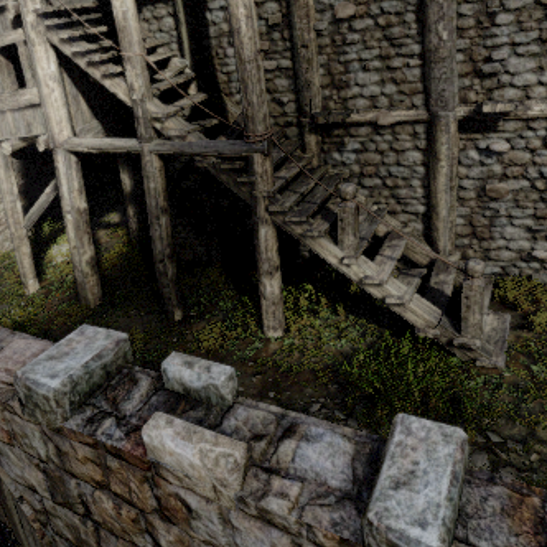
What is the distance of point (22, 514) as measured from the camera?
17.6 feet

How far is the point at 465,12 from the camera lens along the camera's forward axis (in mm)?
8741

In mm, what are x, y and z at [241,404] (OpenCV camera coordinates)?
(-247, 876, 3744)

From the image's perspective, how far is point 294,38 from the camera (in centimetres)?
983

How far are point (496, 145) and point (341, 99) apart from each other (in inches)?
110

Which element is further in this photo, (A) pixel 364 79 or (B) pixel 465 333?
(A) pixel 364 79

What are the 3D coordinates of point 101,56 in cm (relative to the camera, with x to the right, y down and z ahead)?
(-323, -407, 913)

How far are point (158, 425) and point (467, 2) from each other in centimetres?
849

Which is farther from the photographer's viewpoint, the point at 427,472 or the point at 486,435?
the point at 486,435

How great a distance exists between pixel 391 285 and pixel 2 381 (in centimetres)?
659

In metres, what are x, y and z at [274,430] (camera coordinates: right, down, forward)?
(-0.02, 0.98, 3.53)

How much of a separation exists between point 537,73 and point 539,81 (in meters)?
0.13

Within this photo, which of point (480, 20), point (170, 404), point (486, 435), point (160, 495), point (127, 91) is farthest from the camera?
point (127, 91)

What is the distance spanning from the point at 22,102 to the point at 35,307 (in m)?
5.01

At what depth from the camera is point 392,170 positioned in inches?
411

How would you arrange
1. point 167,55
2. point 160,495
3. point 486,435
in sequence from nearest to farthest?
point 160,495 < point 486,435 < point 167,55

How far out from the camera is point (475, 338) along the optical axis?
29.8 feet

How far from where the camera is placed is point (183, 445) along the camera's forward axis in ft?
10.5

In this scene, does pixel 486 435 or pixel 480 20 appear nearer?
pixel 486 435

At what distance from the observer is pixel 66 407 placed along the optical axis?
12.0 ft

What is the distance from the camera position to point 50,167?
17389 mm

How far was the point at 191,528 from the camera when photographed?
3.50 meters

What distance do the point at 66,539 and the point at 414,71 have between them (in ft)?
28.6
